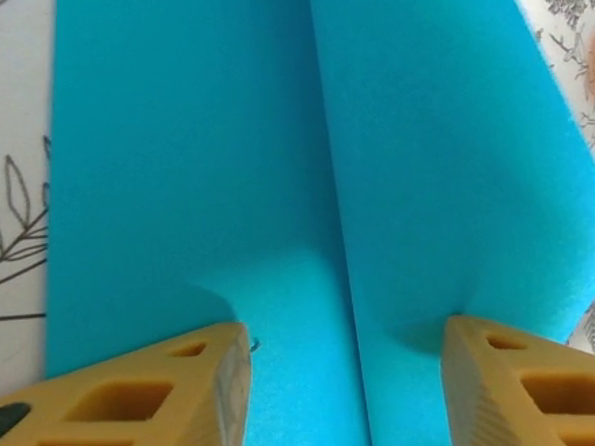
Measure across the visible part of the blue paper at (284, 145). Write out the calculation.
Actual size ≈ 7.7 cm
Edge pixels: (53, 145), (584, 145)
Size in the image = 584 - 53 = 531 px
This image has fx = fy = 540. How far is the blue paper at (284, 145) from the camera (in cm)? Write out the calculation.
Depth = focal length · actual size / size in the image = 540 · 7.7 / 531 = 7.8 cm
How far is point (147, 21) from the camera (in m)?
0.072
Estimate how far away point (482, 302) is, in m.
0.096
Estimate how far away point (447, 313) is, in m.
0.097
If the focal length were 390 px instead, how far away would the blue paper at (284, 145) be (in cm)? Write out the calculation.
Depth = focal length · actual size / size in the image = 390 · 7.7 / 531 = 5.7 cm
